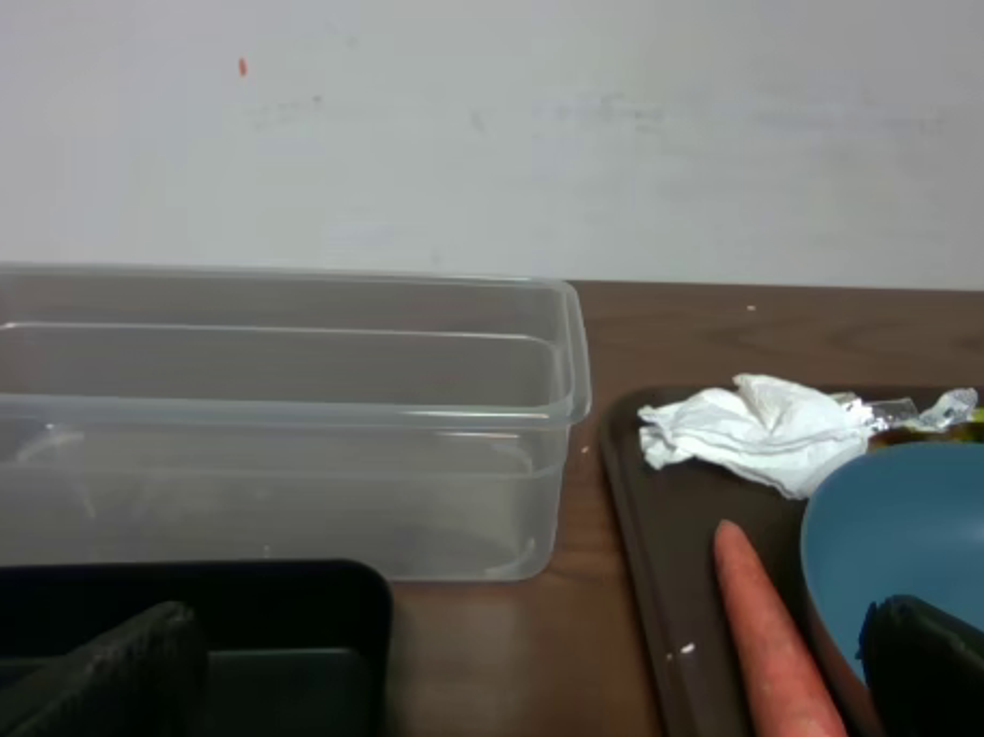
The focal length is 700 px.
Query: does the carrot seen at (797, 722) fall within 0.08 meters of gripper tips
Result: No.
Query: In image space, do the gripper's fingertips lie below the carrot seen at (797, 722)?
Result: No.
